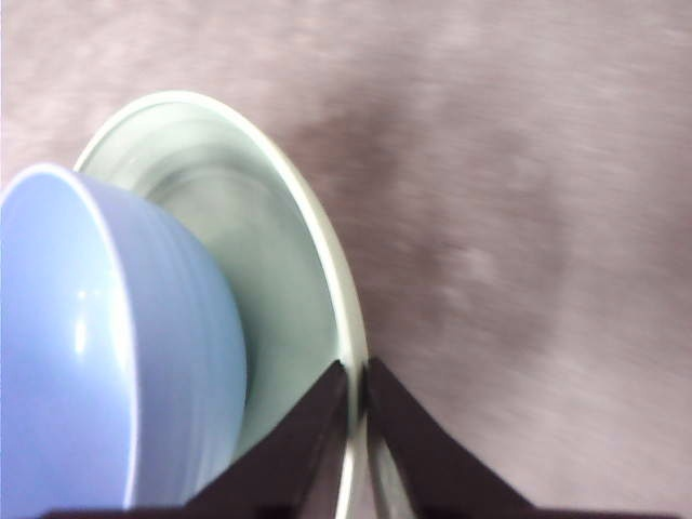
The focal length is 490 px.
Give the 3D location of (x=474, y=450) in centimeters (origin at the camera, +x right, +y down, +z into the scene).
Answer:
(4.7, 7.7, 19.5)

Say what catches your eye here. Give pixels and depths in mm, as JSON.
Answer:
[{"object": "green plate", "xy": [276, 281], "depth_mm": 171}, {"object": "blue bowl", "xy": [103, 346], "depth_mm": 198}]

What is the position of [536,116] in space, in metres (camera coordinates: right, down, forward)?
(0.078, -0.061, 0.211)

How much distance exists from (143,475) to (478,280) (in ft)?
0.479

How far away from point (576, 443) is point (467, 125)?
141 mm

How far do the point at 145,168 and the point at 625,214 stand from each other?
191 mm

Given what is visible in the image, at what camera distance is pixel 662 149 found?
7.19 inches

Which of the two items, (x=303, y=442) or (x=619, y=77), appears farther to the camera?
(x=619, y=77)

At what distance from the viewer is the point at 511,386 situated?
19.2 centimetres

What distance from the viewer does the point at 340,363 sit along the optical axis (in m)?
0.117

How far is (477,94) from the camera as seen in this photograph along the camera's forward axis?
0.748 ft

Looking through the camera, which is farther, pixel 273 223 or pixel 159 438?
pixel 273 223

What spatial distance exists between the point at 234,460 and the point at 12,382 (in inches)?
3.98

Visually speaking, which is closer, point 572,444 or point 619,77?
point 572,444

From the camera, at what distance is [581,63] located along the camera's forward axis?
20.5 centimetres

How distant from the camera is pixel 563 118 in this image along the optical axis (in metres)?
0.204

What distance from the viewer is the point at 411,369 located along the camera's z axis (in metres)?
0.216

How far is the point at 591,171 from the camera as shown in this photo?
0.637 ft
